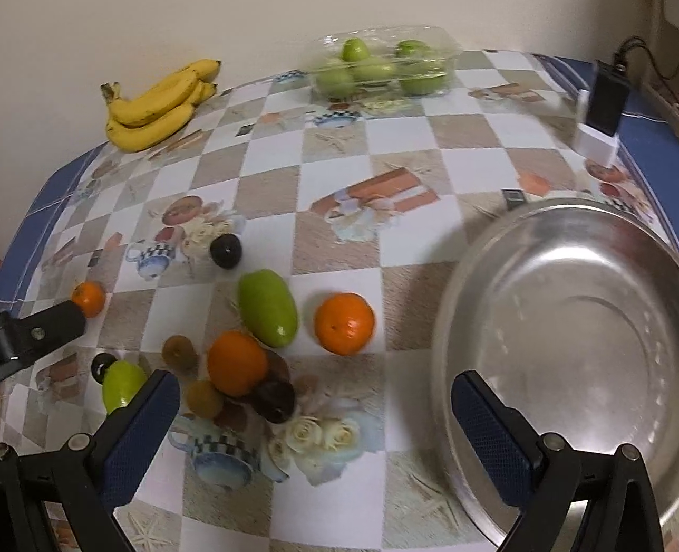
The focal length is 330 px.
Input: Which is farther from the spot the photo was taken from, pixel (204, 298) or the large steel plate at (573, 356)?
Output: It would be pixel (204, 298).
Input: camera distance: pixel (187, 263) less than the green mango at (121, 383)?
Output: No.
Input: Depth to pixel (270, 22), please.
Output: Roughly 37.0cm.
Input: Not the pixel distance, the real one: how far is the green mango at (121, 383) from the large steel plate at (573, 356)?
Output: roughly 30.7cm
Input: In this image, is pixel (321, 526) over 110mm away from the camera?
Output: Yes.
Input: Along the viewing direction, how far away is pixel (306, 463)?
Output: 16.8cm.
